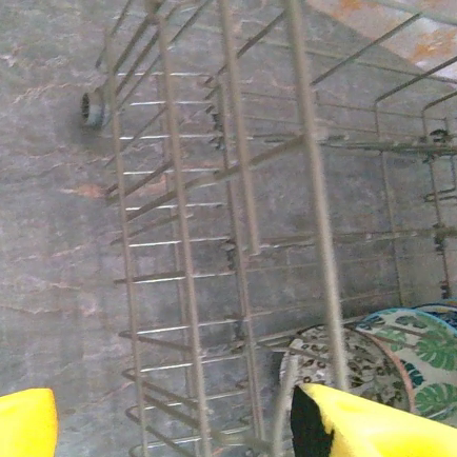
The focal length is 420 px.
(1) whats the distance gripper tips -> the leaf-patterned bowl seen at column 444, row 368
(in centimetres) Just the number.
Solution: 41.9
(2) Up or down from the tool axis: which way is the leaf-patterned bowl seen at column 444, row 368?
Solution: down
